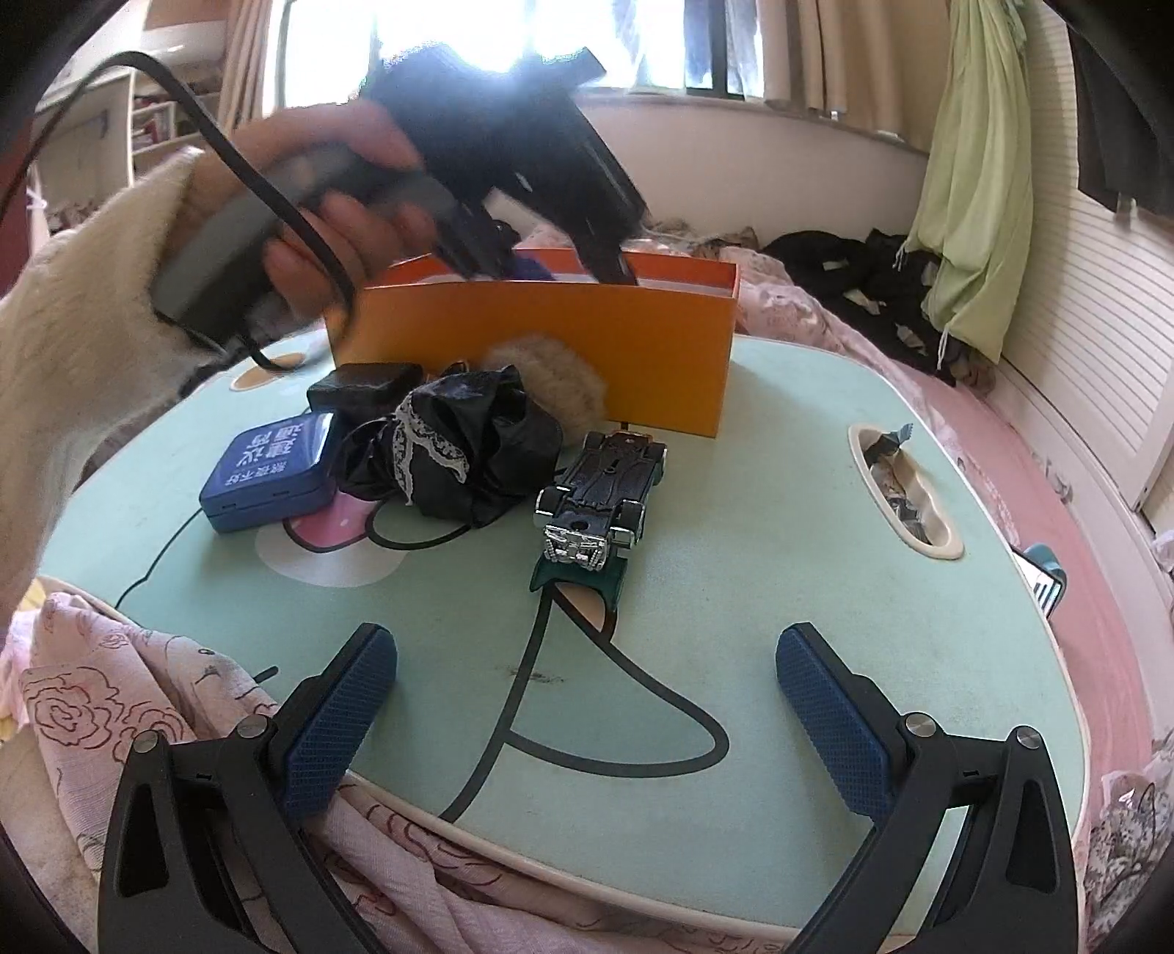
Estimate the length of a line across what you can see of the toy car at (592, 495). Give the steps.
True span ≈ 3.0 cm
Edge pixels: (556, 483), (644, 513)
Span in the image = √((644 − 556)² + (513 − 483)²) = 93 px
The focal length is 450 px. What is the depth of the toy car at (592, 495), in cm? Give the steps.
Distance from the camera = focal length × true span ÷ span in the image = 450 × 3.0 ÷ 93 = 14.5 cm
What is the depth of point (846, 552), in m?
0.159
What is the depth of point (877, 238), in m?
0.878
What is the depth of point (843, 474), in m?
0.200
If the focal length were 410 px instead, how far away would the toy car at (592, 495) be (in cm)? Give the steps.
Distance from the camera = focal length × true span ÷ span in the image = 410 × 3.0 ÷ 93 = 13.2 cm
